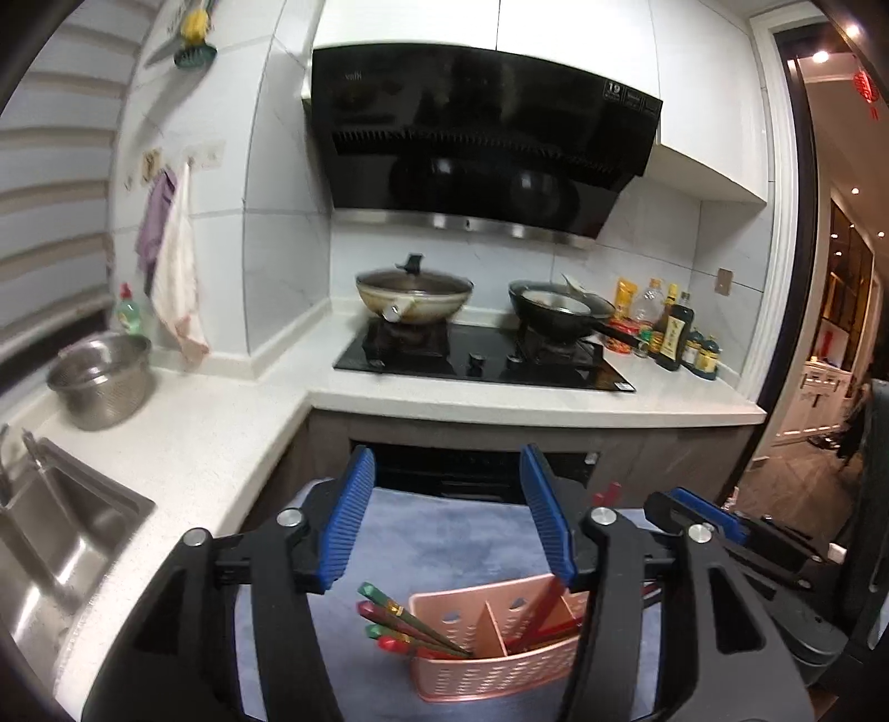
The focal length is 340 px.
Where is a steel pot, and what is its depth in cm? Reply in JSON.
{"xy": [405, 294], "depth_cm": 79.7}
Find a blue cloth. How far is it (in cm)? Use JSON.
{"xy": [415, 542], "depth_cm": 41.3}
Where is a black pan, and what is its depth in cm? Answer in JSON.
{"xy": [563, 314], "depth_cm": 83.8}
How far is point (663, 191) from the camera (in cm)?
104.0
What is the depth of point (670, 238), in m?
1.110
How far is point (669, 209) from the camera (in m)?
1.066
